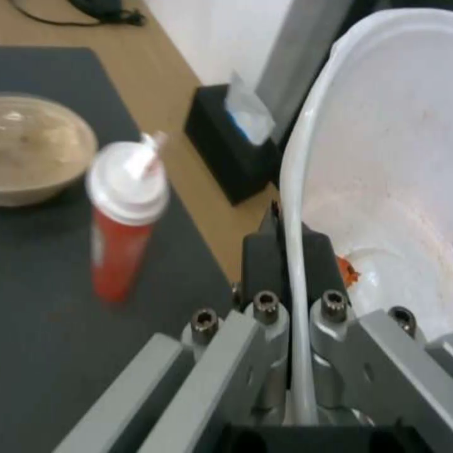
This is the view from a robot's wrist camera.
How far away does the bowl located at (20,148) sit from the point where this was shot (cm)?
About 48.8 centimetres
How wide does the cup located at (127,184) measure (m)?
About 0.077 metres
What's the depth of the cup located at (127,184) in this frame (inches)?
About 13.5 inches
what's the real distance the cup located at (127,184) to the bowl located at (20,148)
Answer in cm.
About 28.0 centimetres
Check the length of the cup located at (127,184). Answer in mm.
About 178 millimetres
